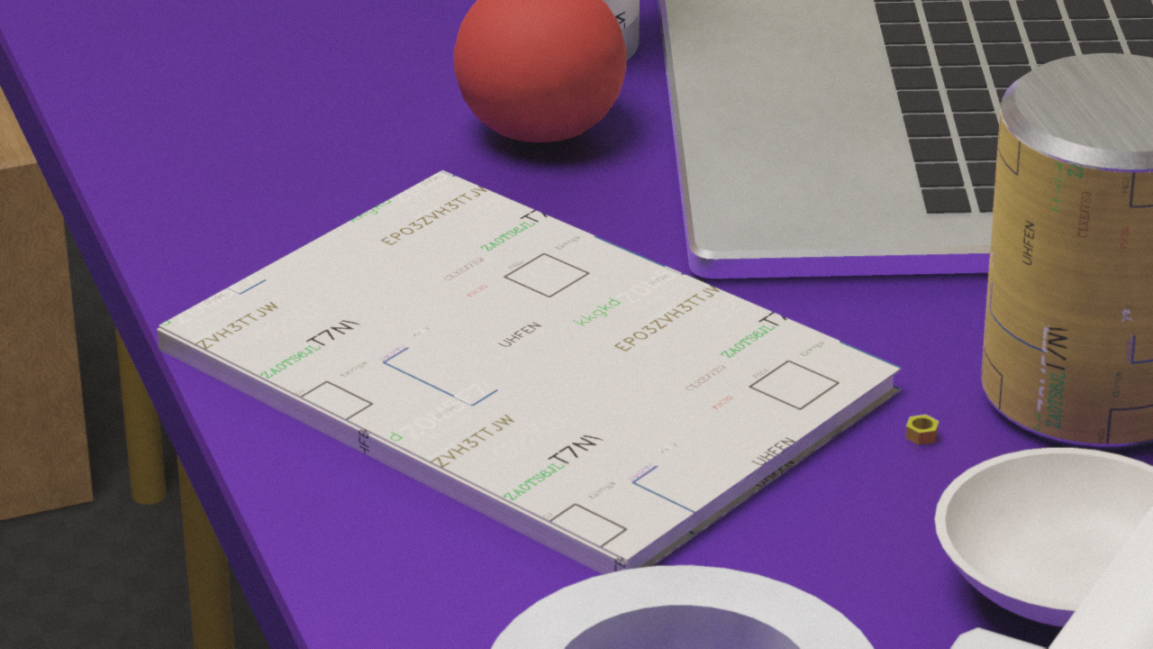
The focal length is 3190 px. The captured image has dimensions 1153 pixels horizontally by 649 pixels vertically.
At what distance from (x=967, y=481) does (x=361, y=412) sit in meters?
0.199

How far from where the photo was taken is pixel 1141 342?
100.6 cm

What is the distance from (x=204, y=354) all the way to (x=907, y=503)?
0.795 ft

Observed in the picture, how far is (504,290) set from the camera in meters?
1.101

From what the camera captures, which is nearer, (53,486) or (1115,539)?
(1115,539)

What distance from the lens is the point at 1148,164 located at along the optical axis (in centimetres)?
97.3

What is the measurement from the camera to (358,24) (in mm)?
1297

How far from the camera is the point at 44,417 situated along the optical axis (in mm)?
2529

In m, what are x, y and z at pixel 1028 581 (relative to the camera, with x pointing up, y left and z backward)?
(-0.078, -0.137, -0.965)

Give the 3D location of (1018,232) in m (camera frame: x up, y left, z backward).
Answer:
(0.029, -0.139, -1.005)

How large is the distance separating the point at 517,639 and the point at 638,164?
32.5 cm

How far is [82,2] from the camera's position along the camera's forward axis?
4.318ft

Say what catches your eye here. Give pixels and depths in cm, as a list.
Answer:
- bowl (1042,525): 98.8 cm
- nut (921,429): 103.4 cm

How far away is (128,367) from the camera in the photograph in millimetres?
2518

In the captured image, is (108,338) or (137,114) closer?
(137,114)

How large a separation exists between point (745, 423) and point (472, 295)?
0.121m

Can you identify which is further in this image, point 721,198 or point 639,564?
point 721,198

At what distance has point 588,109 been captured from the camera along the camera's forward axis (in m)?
1.186
